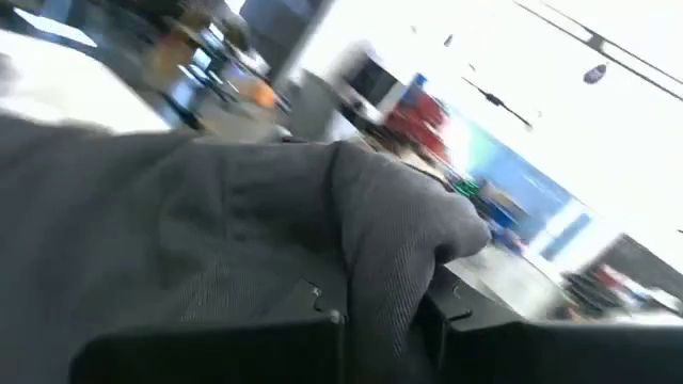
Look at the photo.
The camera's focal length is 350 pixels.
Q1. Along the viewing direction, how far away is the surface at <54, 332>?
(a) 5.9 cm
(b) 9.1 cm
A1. (b) 9.1 cm

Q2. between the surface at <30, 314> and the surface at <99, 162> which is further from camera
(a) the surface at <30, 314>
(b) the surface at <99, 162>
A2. (b) the surface at <99, 162>

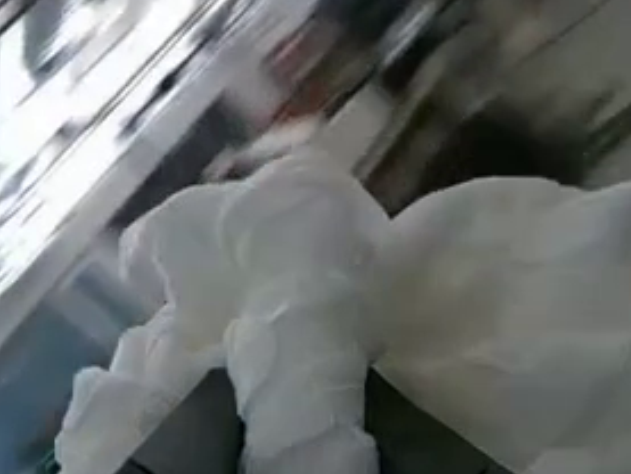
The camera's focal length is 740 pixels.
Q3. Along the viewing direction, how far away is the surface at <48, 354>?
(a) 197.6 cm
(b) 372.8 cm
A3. (b) 372.8 cm

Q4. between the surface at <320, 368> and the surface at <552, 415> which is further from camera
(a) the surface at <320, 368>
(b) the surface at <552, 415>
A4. (b) the surface at <552, 415>

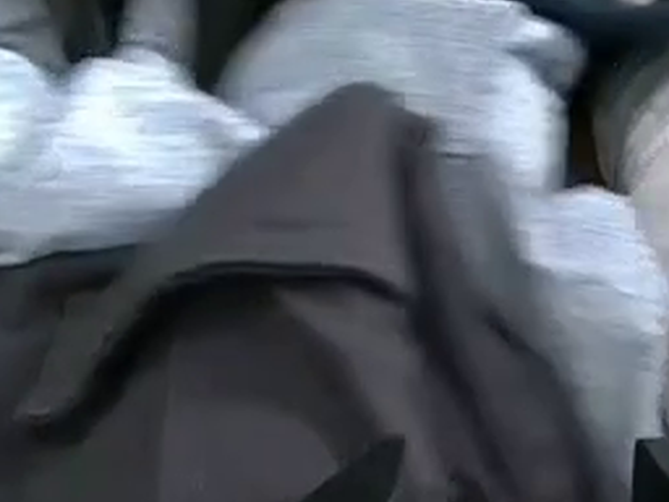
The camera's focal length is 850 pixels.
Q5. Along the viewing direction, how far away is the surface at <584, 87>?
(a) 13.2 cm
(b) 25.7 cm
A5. (b) 25.7 cm

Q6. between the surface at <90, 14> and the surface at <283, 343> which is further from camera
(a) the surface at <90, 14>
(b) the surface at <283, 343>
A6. (a) the surface at <90, 14>

